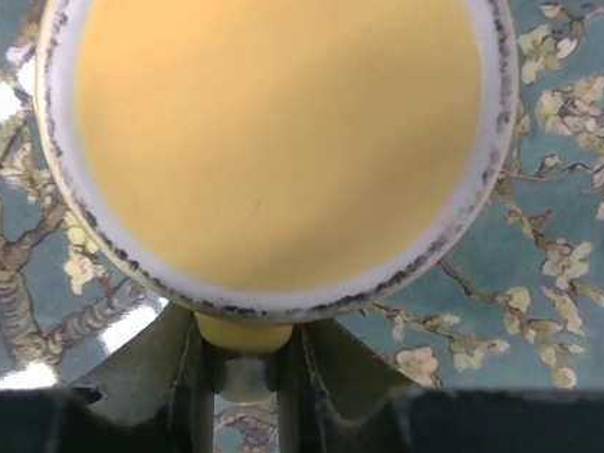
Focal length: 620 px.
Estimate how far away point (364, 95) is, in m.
0.071
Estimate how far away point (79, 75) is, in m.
0.071
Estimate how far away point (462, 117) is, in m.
0.072
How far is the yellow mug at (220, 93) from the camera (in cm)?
7.2
